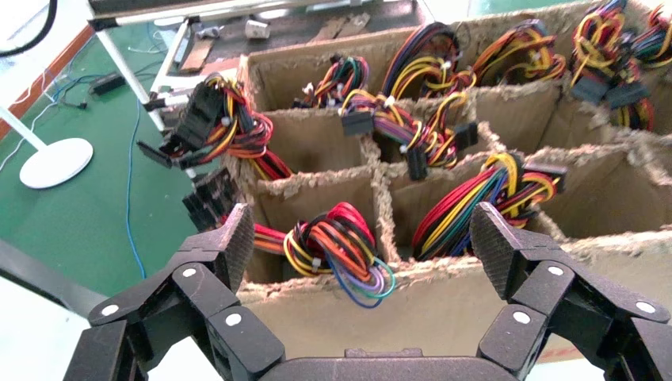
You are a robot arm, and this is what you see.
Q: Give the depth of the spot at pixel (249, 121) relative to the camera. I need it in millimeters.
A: 258
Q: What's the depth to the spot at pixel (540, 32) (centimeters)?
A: 30.9
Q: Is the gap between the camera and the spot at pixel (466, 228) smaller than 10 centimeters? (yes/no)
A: No
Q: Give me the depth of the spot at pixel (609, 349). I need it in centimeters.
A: 9.1
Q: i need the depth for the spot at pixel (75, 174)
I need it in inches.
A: 76.5
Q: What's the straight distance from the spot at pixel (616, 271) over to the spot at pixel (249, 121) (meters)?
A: 0.250
